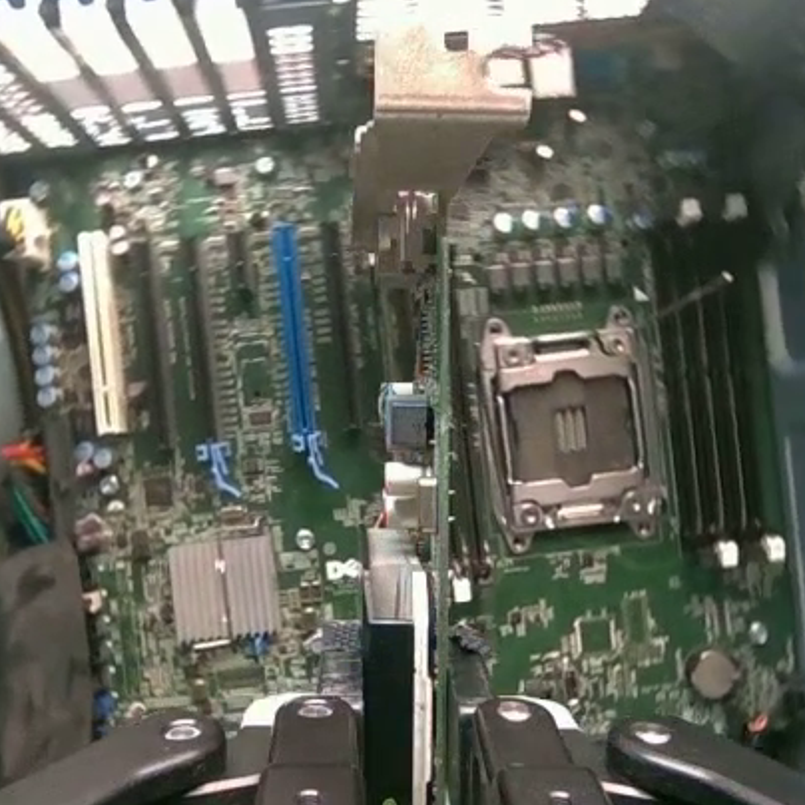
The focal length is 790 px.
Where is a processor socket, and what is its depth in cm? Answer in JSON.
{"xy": [570, 421], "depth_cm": 34.5}
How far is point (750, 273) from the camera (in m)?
0.347
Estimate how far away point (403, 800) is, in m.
0.122
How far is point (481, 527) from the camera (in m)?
0.342
